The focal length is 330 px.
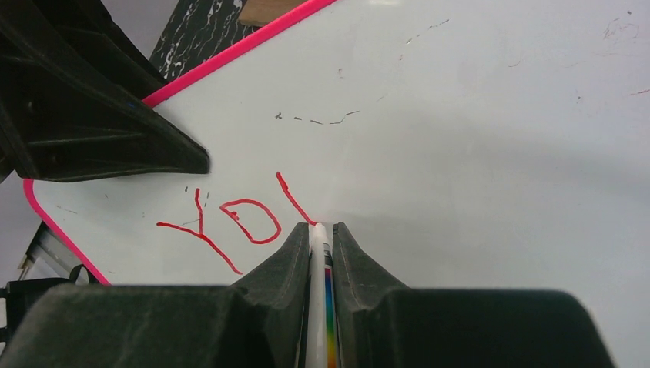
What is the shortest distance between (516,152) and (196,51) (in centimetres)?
56.9

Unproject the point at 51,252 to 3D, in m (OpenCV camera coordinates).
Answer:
(-0.491, 0.123, 0.593)

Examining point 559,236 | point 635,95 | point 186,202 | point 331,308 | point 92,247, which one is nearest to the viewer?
point 331,308

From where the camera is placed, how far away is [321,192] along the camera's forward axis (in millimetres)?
192

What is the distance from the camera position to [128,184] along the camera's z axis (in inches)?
8.16

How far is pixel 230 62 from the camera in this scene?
0.17m

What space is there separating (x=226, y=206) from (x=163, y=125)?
0.06 m

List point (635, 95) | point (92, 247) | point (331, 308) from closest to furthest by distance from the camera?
point (331, 308), point (635, 95), point (92, 247)

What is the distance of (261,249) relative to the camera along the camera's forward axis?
213mm

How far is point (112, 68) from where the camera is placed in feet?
0.56

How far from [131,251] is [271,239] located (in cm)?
10.1

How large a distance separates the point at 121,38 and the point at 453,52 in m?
0.17

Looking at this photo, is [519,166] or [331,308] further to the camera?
[519,166]

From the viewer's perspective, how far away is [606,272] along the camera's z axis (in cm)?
18.2

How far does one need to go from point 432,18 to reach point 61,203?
249 millimetres

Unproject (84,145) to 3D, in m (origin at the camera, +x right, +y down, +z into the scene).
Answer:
(-0.123, -0.020, 0.169)

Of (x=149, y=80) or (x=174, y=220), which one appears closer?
(x=149, y=80)

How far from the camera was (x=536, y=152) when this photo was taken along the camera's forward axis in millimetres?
169

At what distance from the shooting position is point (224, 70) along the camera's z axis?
6.79 inches

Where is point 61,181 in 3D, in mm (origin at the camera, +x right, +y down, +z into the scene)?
(-136, -1, 170)

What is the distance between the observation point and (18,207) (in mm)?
588

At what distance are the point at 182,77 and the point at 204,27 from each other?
500mm
